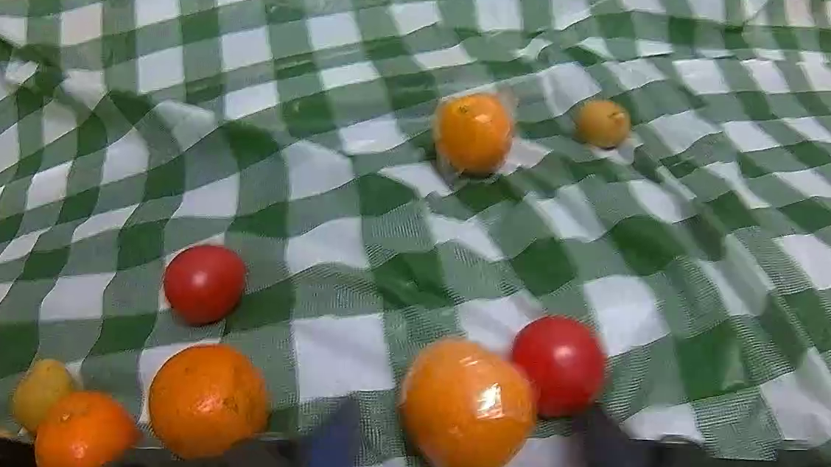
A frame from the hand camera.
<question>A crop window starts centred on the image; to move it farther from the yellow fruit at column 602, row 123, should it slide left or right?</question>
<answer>left</answer>
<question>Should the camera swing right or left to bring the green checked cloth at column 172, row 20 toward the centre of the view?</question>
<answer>left</answer>
